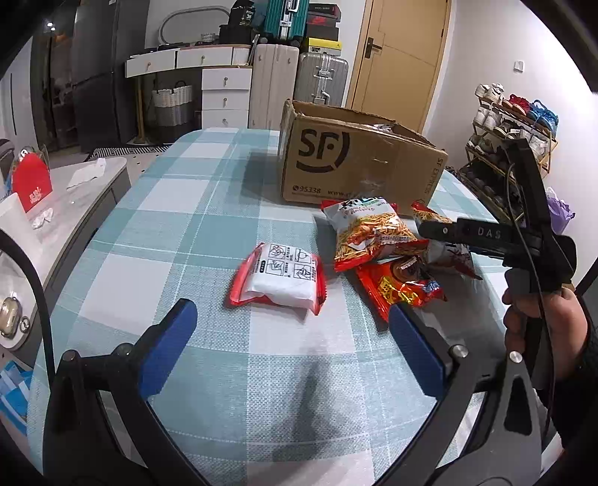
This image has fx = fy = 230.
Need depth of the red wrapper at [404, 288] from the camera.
16 centimeters
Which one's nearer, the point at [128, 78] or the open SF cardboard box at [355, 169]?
The open SF cardboard box at [355, 169]
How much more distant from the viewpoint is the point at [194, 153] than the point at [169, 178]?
7 centimeters
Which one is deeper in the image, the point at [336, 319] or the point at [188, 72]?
The point at [188, 72]
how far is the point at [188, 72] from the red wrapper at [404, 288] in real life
184 centimeters
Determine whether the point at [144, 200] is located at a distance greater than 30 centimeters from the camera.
No
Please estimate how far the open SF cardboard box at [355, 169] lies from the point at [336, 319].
16 centimeters
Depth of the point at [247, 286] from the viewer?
15 centimeters
